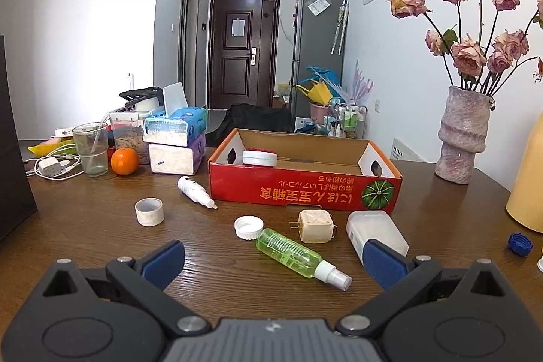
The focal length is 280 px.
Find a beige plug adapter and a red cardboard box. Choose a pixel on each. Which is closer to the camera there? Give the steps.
Beige plug adapter: at (315, 226), depth ≈ 38.2 cm
Red cardboard box: at (302, 190), depth ≈ 46.7 cm
Compare the depths: 38.2 < 46.7
Closer: beige plug adapter
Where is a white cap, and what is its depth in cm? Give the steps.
Pixel: (248, 228)
Opposite edges: (234, 228), (263, 228)
Size in pixels = 263 - 234 = 29 px
True size ≈ 4.3 cm
Distance from the camera = focal length × true size / size in pixels = 280 × 4.3 / 29 = 41.5 cm
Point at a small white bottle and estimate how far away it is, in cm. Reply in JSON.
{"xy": [194, 191], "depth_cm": 46.6}
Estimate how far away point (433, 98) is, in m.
1.184
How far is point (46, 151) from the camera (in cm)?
58.3
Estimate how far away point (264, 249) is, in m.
0.353
